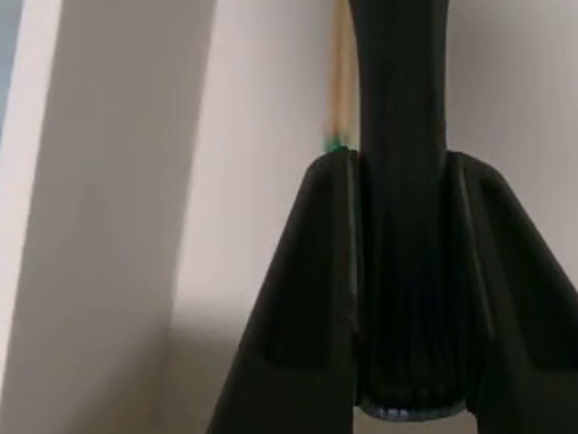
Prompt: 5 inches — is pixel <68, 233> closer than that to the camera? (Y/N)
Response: N

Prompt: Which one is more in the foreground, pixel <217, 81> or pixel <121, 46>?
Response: pixel <121, 46>

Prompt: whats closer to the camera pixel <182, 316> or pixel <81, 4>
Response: pixel <81, 4>

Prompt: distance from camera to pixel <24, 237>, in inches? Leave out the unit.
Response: 10

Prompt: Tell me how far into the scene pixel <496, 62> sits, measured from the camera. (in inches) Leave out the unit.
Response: 13

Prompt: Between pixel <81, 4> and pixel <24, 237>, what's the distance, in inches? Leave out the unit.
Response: 4

